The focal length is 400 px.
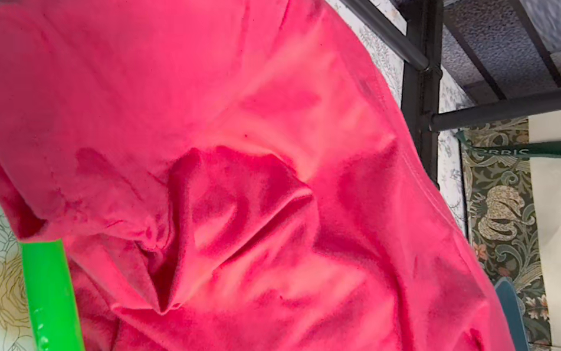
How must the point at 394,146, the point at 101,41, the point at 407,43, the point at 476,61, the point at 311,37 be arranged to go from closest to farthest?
the point at 101,41 → the point at 311,37 → the point at 394,146 → the point at 407,43 → the point at 476,61

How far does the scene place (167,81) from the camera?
18.5 centimetres

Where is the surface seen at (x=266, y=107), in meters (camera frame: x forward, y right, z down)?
(0.239, -0.010, -0.038)

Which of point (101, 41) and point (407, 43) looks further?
point (407, 43)

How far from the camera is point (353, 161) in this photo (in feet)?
0.935

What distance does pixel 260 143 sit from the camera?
247 mm

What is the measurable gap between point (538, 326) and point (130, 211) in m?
0.643

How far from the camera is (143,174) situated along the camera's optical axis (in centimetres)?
18.7

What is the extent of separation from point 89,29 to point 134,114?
4.1 centimetres

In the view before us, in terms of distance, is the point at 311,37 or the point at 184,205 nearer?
the point at 184,205

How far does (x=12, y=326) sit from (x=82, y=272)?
0.054 meters

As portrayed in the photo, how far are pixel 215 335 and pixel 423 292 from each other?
135mm

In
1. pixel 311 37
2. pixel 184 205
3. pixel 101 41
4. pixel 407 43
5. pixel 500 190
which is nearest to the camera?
pixel 101 41

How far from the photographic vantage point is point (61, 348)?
0.458 feet

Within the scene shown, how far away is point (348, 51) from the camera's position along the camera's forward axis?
0.935 ft

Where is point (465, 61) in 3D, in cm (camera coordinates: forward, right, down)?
(75.0, 30.8, -18.6)

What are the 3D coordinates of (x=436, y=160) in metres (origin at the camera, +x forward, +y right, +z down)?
(0.539, 0.187, -0.019)

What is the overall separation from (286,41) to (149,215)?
0.127m

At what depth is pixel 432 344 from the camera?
0.263 metres

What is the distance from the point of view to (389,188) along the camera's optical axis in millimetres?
276

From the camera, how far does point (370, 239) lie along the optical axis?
269 mm

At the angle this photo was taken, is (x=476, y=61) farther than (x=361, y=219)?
Yes

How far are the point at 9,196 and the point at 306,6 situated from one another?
0.641 feet
